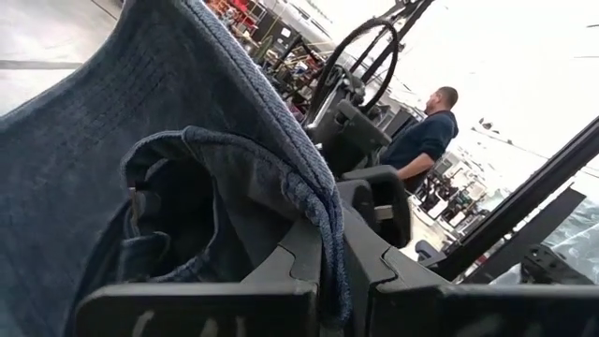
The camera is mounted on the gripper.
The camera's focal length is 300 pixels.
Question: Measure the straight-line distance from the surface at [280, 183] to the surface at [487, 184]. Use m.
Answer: 4.6 m

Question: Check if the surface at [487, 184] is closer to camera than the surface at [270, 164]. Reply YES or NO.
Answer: NO

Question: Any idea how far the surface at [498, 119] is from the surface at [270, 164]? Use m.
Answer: 4.5 m

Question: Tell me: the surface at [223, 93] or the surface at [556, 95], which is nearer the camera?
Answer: The surface at [223, 93]

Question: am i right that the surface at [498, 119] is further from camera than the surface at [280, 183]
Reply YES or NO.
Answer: YES

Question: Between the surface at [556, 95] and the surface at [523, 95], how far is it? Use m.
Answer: 0.3 m

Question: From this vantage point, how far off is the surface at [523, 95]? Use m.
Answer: 3.6 m

